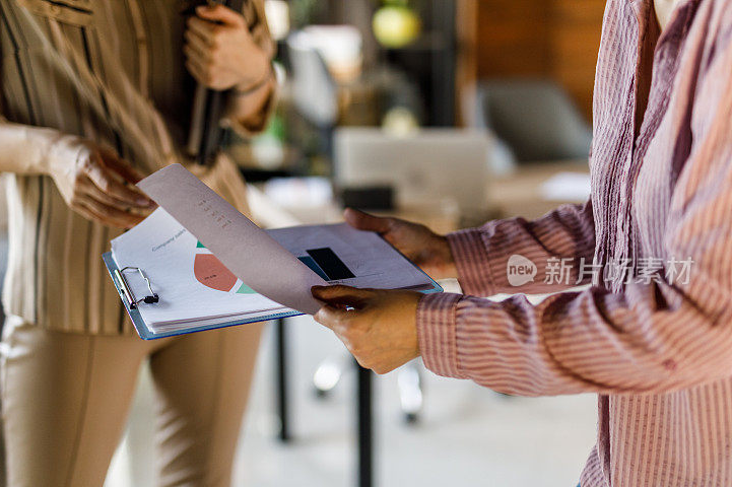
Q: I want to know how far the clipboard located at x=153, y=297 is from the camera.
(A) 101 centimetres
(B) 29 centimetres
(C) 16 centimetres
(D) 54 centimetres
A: A
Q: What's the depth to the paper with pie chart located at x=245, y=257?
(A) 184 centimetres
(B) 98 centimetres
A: B
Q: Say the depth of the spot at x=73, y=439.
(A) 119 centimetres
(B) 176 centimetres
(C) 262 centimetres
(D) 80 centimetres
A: A
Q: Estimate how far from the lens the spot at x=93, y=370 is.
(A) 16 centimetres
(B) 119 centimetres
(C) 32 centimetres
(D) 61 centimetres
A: B
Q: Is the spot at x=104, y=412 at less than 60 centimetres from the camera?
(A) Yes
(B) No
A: B
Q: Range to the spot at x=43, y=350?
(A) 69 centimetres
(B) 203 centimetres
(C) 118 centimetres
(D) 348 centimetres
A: C
